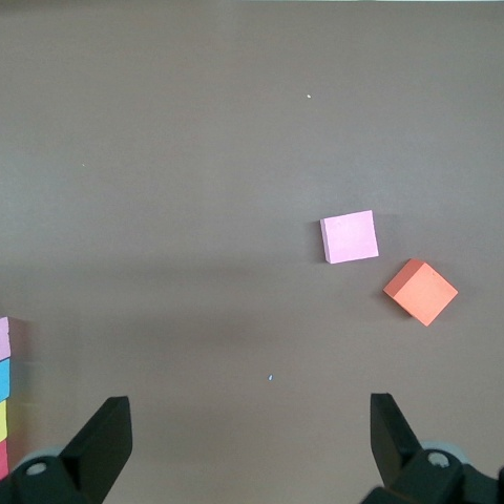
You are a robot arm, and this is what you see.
(1) Figure out the distance from the fingertips to the orange block near [423, 293]. (Unit: millimetres)
Solution: about 415 millimeters
(2) How far off is the pink block near [349, 235] from whoever took this picture (millimetres)?
Solution: about 527 millimeters
(3) Figure out whether the pink block near [349, 235] lies left or right of the hand.
Solution: right
